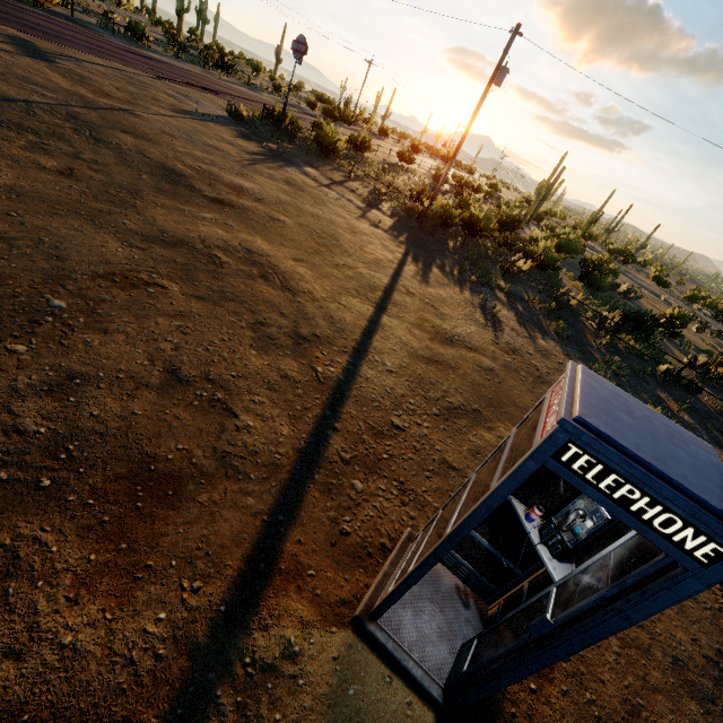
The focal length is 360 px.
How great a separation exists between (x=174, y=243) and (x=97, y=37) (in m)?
25.4

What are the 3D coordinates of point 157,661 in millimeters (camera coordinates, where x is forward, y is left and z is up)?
(2545, 1435, -2111)

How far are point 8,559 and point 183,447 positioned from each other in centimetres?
151

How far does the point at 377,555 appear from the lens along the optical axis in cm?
382

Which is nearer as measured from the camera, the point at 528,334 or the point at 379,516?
the point at 379,516

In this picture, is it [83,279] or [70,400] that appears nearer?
[70,400]

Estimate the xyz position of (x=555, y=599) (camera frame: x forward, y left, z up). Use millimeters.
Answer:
(2482, -1330, -1633)

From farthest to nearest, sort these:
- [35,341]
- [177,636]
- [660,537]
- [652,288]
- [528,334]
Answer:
[652,288], [528,334], [35,341], [177,636], [660,537]

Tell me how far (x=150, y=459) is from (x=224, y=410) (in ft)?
3.33

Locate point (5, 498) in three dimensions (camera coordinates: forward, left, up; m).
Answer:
(2.94, 2.90, -1.12)

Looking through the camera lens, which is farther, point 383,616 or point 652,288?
point 652,288

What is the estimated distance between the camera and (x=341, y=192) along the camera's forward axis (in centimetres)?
1652

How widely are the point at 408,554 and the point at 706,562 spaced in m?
2.34

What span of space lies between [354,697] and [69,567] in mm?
2411

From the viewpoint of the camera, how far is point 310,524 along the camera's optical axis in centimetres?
380

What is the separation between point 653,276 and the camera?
55.9m

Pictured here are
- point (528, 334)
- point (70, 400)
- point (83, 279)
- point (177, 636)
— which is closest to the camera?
point (177, 636)

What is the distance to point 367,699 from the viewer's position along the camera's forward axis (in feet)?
9.34

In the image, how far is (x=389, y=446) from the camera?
5.16 m

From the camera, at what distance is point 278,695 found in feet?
8.73

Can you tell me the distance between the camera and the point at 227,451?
4059 mm

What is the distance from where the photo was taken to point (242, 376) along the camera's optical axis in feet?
16.6

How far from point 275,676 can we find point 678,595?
2706mm
